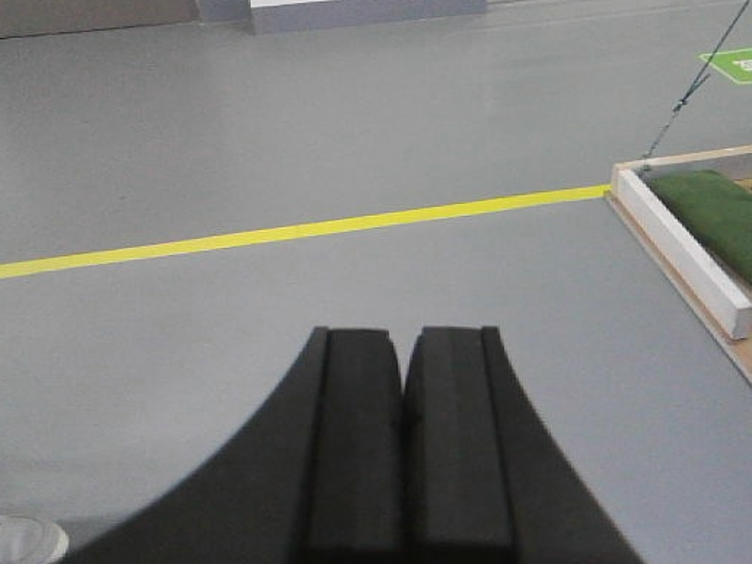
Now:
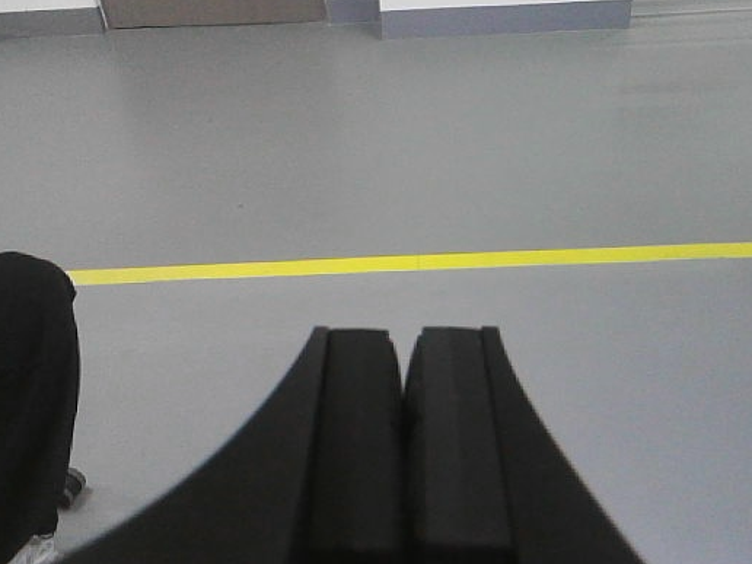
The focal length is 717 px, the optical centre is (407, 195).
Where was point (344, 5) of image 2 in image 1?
[215, 4]
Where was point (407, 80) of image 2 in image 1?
[282, 72]
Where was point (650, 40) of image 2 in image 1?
[505, 22]
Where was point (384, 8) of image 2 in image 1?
[254, 5]
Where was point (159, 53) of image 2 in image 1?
[27, 61]
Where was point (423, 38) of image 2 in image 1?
[296, 32]
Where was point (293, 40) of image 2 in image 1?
[167, 41]
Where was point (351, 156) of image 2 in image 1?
[230, 144]
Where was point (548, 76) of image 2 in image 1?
[414, 60]
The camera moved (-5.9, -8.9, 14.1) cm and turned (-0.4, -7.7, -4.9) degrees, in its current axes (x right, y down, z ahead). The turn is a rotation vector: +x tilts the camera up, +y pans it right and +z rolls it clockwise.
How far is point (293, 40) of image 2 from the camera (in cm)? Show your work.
Same point in image 1: (167, 41)
Lens distortion: small
Without the rotation = (167, 41) rotated by (0.4, 7.7, 4.9) degrees = (283, 26)
Parallax in y = 26 - 40 = -14 px
Pixels from centre = 26 - 195 = -169 px
Depth = (focal length * move down - pixels from centre * move ahead) / parallax = (717 * (-8.9) - (-169) * 14.1) / (-14) = (-6381.3 - (-2382.9)) / (-14) = -3998.4 / (-14) = 285.6 cm
